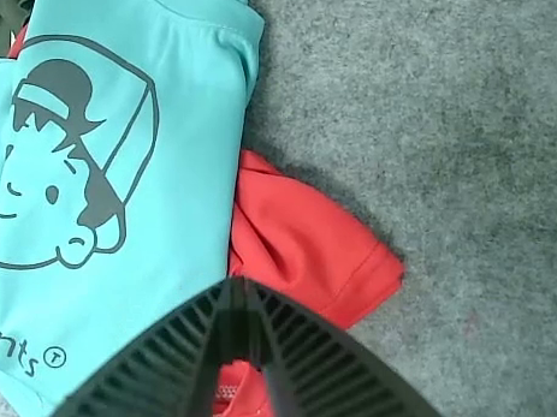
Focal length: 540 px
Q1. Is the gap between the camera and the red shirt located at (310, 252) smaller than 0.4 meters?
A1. yes

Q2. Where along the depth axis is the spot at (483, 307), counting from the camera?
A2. 0.274 meters

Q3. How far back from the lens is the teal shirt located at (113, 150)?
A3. 0.280 meters

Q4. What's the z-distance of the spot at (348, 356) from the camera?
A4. 0.103 meters

